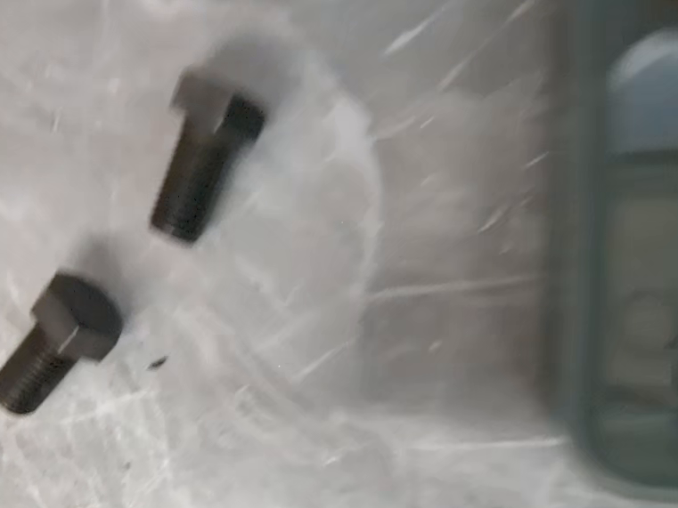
Question: How far into the scene is the surface at (126, 391), counting from the camera? (in centimetres) Reply in plain English.
Answer: Around 16.8 cm.

Question: How far apart, point to point, are the surface at (46, 46) and the surface at (145, 351)? (in centimetres) Reply in plain English.
Answer: ~9.6 cm

Question: Estimate how far from the lens the surface at (43, 317) is. (in centimetres) Reply in plain English.
Answer: I'd estimate 14.8 cm.

Question: Compute the depth of the surface at (518, 215) in camera coordinates. (in centimetres) Reply in plain English.
Answer: The depth is 16.6 cm.

Question: How much distance separates the camera from the surface at (151, 214)? (in centimetres) Reply in plain English.
Answer: It's about 16.0 cm away.

Question: Would the surface at (665, 114) be more than 6 cm from the camera in this shot?
Answer: Yes.

Question: How far does the surface at (665, 114) sit from the surface at (43, 317)? (in centimetres) Reply in plain English.
Answer: The distance is about 14.0 cm.

Question: What's the depth to the surface at (145, 351)? (in centimetres) Reply in plain English.
Answer: Roughly 16.9 cm from the viewpoint.

